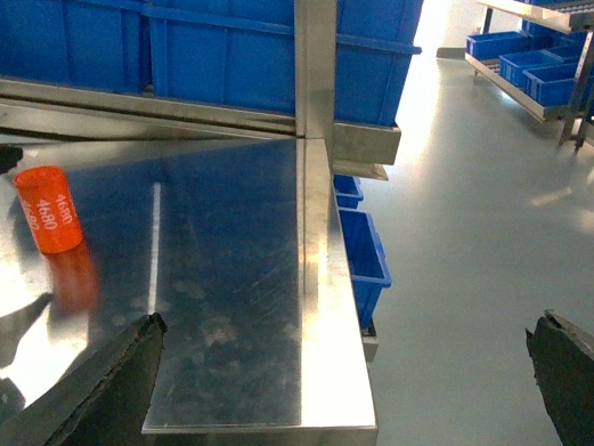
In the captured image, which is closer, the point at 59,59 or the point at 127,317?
the point at 127,317

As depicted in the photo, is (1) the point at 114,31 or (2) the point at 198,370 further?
(1) the point at 114,31

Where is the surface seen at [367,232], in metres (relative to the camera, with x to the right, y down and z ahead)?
(0.205, 0.027, 1.331)

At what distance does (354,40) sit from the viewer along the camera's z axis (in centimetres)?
79.1

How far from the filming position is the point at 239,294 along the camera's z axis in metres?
0.441

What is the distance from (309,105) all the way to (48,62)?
50.7 centimetres

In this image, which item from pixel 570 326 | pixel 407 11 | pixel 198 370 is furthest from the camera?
pixel 407 11

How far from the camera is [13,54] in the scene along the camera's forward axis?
85.0 centimetres

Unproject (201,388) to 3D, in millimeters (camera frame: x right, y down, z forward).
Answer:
(-73, 125, 345)

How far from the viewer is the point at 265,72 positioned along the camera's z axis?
821 millimetres

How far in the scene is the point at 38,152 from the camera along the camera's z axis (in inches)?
29.87

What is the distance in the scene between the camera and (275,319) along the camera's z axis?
409 mm

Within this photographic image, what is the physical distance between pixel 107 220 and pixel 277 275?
0.241m

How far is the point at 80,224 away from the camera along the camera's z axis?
1.831 feet

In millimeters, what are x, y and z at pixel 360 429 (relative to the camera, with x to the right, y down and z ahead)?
(46, 148, 325)

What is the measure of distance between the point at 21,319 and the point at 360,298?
84.2 centimetres

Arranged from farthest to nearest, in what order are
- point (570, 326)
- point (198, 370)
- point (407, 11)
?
point (407, 11) > point (198, 370) > point (570, 326)

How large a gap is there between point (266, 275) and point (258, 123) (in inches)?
17.41

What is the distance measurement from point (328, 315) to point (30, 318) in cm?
27.0

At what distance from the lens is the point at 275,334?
39.3 cm

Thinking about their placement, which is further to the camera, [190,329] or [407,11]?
[407,11]

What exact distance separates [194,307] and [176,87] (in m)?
0.539

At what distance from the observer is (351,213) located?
137.7cm
